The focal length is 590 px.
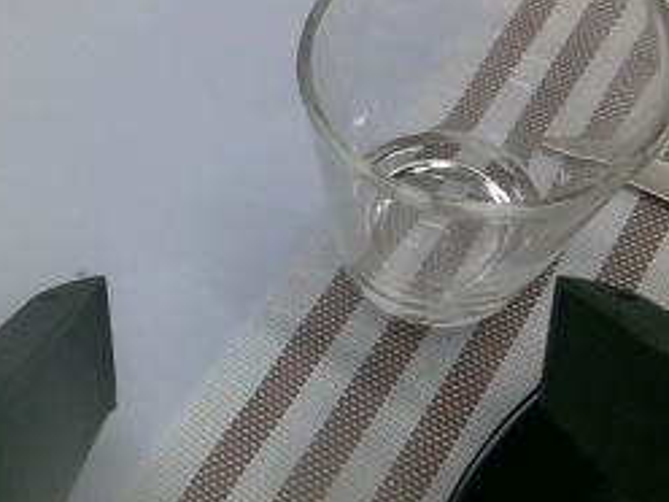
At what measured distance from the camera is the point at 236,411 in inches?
6.94

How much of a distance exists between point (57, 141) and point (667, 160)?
21.8 cm

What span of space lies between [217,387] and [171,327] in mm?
26

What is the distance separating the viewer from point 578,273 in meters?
0.190

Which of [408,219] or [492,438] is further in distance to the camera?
[492,438]

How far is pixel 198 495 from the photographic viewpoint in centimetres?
16.7

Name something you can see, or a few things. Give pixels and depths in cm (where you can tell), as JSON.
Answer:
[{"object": "glass", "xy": [492, 138]}, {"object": "striped placemat", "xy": [300, 446], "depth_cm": 17.2}]

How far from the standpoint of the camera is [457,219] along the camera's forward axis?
0.108 m

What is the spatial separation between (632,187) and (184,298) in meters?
0.151

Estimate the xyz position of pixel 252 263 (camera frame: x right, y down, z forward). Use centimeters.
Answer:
(-2.8, 0.4, 19.6)

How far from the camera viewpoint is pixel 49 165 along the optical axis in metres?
0.217

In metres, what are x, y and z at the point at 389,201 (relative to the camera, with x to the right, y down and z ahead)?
(0.010, -0.009, 0.113)

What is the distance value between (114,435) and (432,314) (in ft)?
0.342

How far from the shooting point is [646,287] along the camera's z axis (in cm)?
18.7

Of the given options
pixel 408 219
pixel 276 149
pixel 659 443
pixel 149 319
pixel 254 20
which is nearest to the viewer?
pixel 659 443

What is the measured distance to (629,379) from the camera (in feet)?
0.260

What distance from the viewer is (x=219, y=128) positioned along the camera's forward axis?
0.719 feet

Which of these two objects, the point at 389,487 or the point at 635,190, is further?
the point at 635,190
